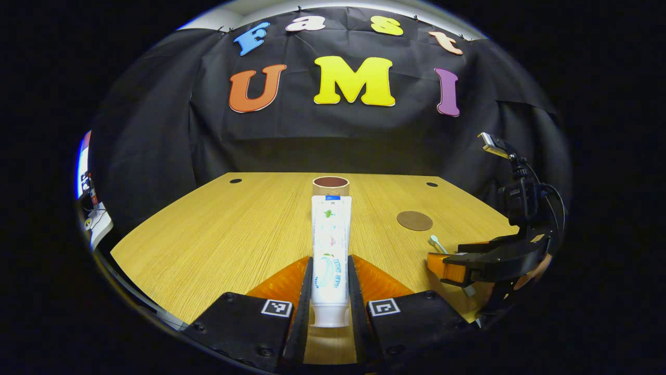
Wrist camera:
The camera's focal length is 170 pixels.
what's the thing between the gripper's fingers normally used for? it looks like toothpaste, which is used for cleaning teeth.
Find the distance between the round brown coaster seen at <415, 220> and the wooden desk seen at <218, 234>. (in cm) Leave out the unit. 44.3
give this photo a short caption gripper holding a tube over a desk
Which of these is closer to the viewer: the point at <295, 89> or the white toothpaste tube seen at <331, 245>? white toothpaste tube seen at <331, 245>
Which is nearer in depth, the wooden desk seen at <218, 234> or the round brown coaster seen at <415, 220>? wooden desk
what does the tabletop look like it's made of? light wood
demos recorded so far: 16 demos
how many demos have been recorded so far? 16 demos
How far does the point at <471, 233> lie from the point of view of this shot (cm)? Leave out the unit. 28.2
